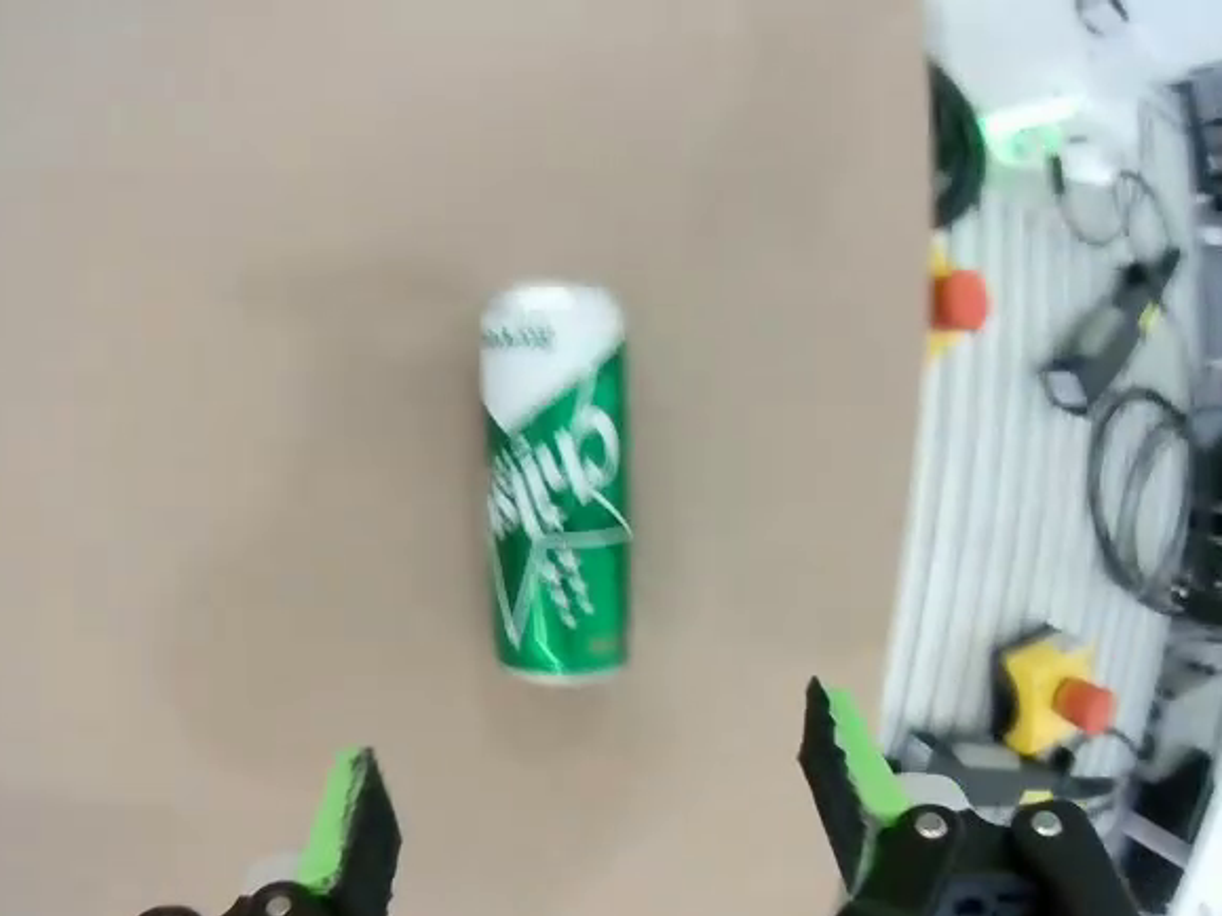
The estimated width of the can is 1.9 in.
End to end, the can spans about 5.4 in.
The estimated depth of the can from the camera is 9.9 in.
